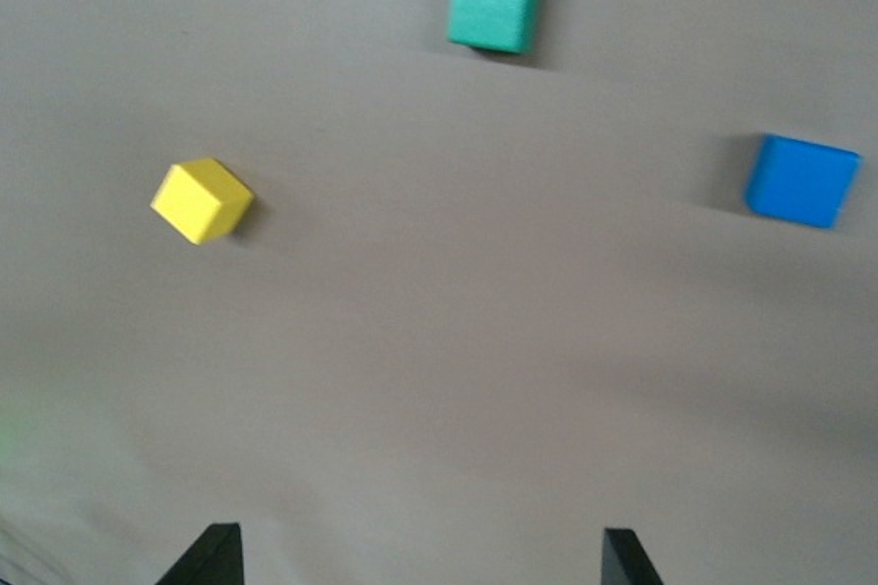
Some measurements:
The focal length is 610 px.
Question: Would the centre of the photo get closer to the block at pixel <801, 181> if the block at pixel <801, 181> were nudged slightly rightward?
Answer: no

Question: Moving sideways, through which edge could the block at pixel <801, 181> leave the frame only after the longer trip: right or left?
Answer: left

